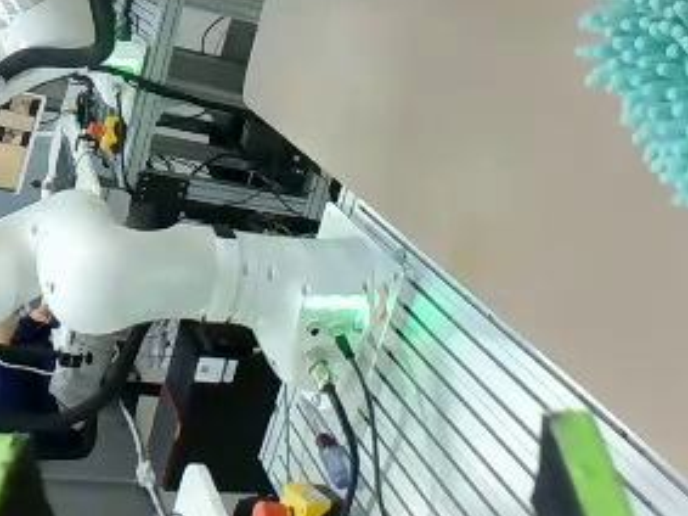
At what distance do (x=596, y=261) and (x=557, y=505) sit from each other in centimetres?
43.3

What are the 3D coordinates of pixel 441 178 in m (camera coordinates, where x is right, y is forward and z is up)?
(0.079, 0.703, 0.063)

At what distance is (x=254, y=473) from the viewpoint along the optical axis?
100.74 inches

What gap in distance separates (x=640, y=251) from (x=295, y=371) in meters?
0.611

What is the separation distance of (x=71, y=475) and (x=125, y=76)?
8.117 ft

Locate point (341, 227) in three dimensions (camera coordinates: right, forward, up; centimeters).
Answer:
(-0.3, 113.2, 3.9)

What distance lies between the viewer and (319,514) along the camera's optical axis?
3.375 ft

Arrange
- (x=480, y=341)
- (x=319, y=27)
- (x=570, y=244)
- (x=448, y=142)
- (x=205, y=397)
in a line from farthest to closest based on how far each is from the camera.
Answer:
1. (x=205, y=397)
2. (x=319, y=27)
3. (x=480, y=341)
4. (x=448, y=142)
5. (x=570, y=244)

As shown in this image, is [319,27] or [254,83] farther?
[254,83]

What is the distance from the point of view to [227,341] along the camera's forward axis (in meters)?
2.477

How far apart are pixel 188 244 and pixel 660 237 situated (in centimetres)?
59.3

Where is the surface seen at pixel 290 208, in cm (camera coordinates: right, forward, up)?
(-16.2, 266.4, 15.1)

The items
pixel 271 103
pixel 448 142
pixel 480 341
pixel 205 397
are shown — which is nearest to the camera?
pixel 448 142

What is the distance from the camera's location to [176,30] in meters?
2.389

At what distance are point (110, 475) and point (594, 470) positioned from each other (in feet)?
14.432

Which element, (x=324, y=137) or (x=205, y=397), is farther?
(x=205, y=397)

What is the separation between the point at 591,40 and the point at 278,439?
838 mm

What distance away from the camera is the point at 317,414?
3.738 ft

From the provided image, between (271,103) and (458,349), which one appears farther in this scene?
(271,103)

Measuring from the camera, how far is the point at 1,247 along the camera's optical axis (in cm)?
87.1

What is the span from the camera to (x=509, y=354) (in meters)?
0.810

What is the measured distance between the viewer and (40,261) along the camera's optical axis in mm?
885

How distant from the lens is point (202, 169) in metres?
2.950
